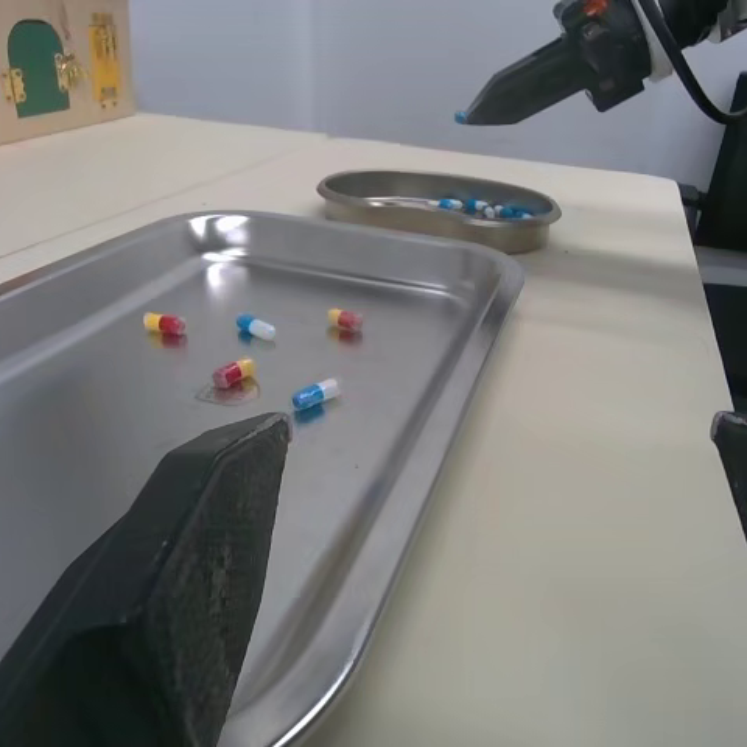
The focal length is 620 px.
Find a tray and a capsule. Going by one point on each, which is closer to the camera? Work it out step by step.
Tray: pixel (403, 187), depth ~ 50.2 cm
Capsule: pixel (237, 372), depth ~ 24.8 cm
Comparison: 24.8 < 50.2
Closer: capsule
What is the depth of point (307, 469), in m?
0.208
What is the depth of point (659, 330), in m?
0.332
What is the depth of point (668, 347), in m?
0.315
